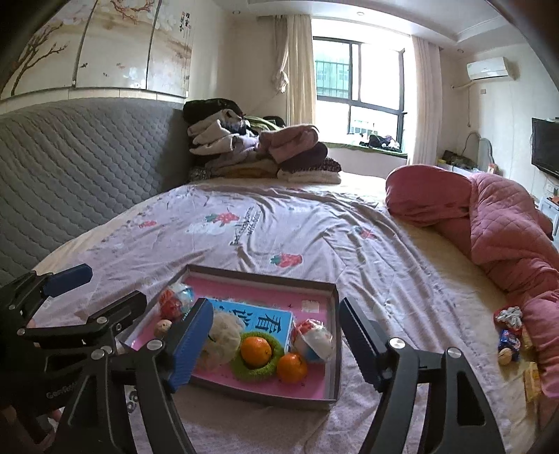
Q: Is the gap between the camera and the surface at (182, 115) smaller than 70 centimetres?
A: no
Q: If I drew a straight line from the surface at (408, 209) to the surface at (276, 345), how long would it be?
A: 73.3 centimetres
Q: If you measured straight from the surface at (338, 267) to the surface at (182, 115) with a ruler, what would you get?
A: 148.3 centimetres
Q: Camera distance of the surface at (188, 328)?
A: 8.6 centimetres
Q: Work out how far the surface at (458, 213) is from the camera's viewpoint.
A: 55.7 centimetres
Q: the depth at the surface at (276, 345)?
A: 26.3 centimetres
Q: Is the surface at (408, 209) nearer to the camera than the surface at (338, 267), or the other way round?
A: the surface at (338, 267)
